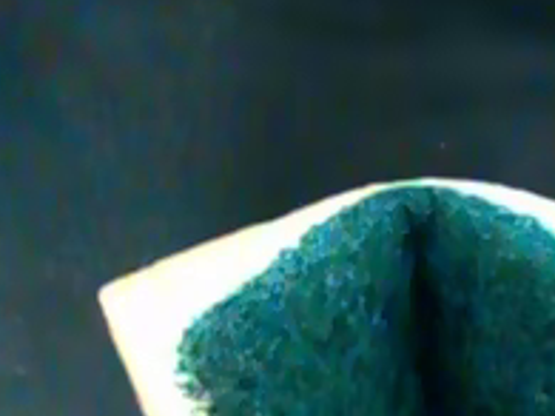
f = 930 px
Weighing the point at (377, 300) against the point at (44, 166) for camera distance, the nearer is the point at (377, 300).
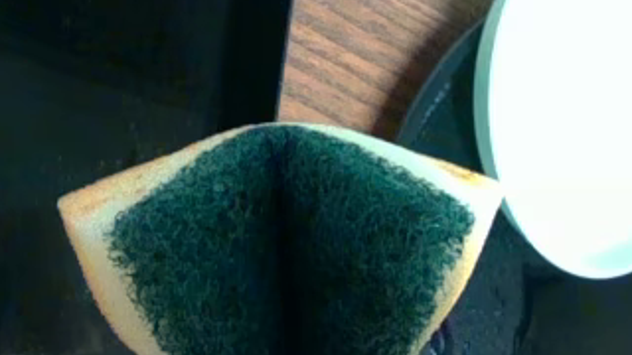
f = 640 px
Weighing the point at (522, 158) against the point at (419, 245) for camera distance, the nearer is the point at (419, 245).
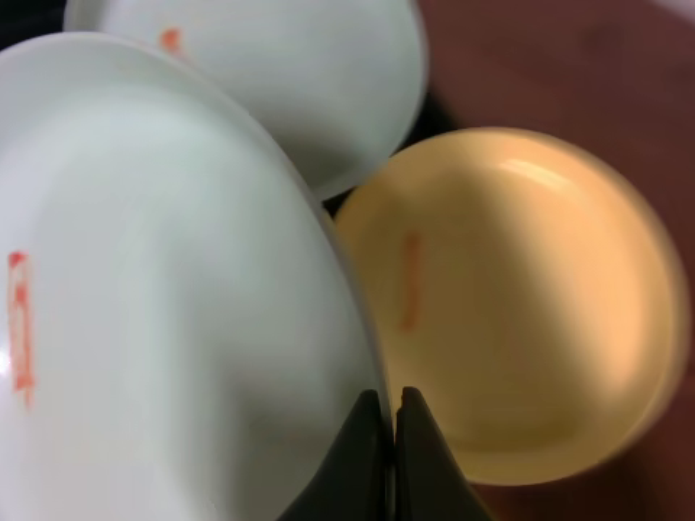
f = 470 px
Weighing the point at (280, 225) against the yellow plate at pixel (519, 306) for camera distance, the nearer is the point at (280, 225).
